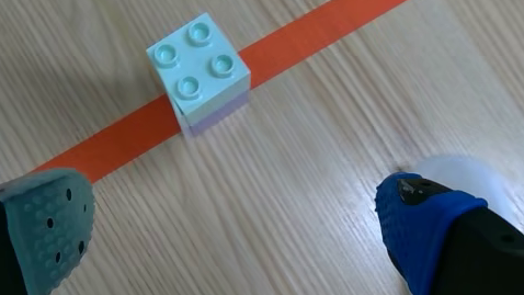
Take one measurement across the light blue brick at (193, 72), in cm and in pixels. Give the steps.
True size ~ 3.1 cm
Endpoints: (166, 89), (233, 48)
Size in pixels = sqrt((233 - 166)**2 + (89 - 48)**2) = 79 px
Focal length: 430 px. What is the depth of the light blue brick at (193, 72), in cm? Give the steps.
Depth = focal length * true size / size in pixels = 430 * 3.1 / 79 = 16.9 cm
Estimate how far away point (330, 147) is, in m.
0.212
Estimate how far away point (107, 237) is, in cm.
20.0
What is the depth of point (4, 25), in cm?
21.0
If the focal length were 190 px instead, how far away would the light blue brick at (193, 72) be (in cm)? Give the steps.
Depth = focal length * true size / size in pixels = 190 * 3.1 / 79 = 7.5 cm
